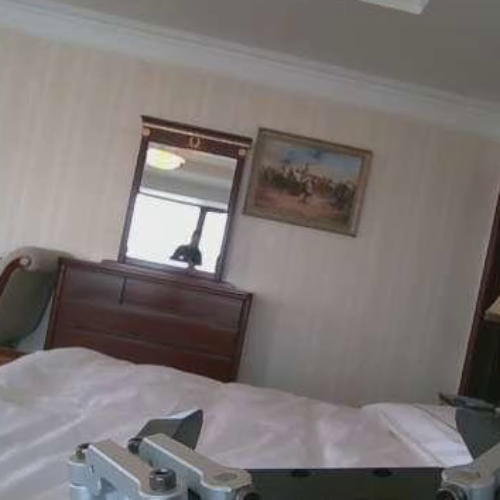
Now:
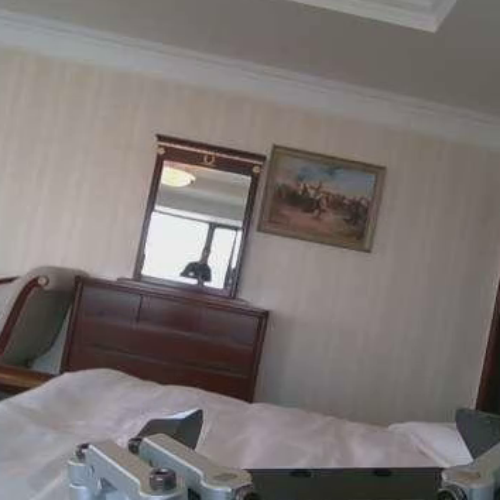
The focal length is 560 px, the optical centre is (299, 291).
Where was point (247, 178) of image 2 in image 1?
[234, 161]
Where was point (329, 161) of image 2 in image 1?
[316, 145]
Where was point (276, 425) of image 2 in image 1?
[244, 404]
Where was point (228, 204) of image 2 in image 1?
[216, 187]
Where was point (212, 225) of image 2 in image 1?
[203, 208]
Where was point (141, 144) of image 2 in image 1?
[127, 126]
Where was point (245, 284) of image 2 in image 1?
[230, 267]
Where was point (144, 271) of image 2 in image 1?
[130, 254]
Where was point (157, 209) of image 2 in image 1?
[142, 192]
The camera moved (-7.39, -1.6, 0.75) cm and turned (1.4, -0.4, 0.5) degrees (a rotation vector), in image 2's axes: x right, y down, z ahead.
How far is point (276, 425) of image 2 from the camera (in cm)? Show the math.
In image 1: (244, 404)
Lens distortion: small
Without the rotation = (244, 404) rotated by (-1.4, 0.4, -0.5) degrees = (249, 419)
Parallax in x = 249 - 276 = -27 px
Pixels from centre = 249 - 299 = -50 px
Depth = (focal length × move right - pixels from centre × move ahead) / parallax = (560 × (-7.39) - (-50) × 0.75) / (-27) = (-4138.4 - (-37.5)) / (-27) = -4100.9 / (-27) = 151.9 cm
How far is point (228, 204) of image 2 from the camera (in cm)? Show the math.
In image 1: (216, 187)
Lens distortion: small
Without the rotation = (216, 187) rotated by (-1.4, 0.4, -0.5) degrees = (219, 202)
Parallax in x = 219 - 228 = -9 px, too small to triangulate
Depth by eye ≈ 361.5 cm
